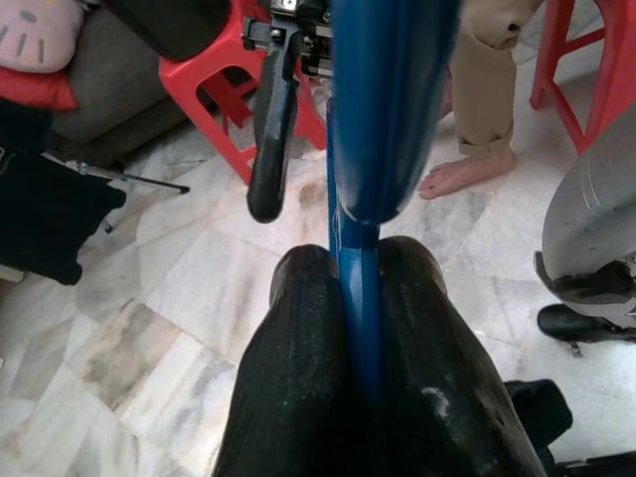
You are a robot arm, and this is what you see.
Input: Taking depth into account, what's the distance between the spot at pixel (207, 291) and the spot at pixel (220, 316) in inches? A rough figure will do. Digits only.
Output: 4
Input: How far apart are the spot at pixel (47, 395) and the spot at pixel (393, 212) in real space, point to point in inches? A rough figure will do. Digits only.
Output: 65
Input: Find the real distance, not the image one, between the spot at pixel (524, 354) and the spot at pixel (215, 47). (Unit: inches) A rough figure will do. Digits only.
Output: 37
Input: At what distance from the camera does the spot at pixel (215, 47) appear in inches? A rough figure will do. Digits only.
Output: 37
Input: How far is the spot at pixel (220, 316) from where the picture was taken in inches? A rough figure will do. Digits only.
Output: 45
